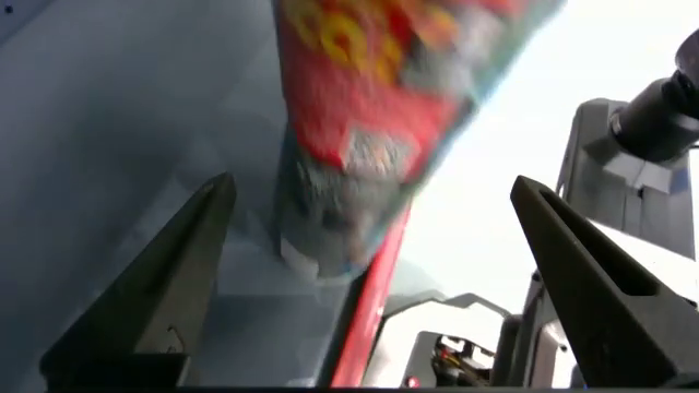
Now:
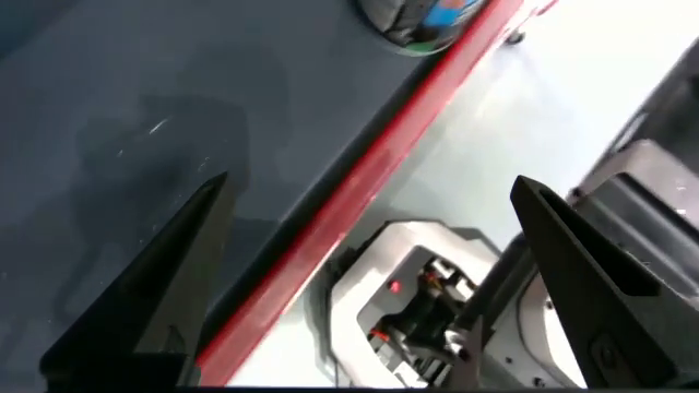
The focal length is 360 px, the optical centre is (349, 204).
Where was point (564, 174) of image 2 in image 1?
hidden
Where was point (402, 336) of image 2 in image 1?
out of view
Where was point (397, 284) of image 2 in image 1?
[414, 380]
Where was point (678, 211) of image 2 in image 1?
hidden
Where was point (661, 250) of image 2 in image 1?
hidden
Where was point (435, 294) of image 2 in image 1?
[455, 373]
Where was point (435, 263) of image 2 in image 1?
[443, 340]
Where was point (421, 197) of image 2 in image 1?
[407, 275]
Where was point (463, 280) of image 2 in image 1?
[476, 348]
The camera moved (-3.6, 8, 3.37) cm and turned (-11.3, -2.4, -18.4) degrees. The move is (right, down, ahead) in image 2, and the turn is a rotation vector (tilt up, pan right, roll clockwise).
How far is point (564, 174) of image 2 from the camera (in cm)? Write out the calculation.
Match in image 1: hidden, so can't triangulate
Estimated depth: about 132.0 cm
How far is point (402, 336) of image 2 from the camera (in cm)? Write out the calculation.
Match in image 1: out of view, so can't triangulate
Estimated depth: about 91.6 cm
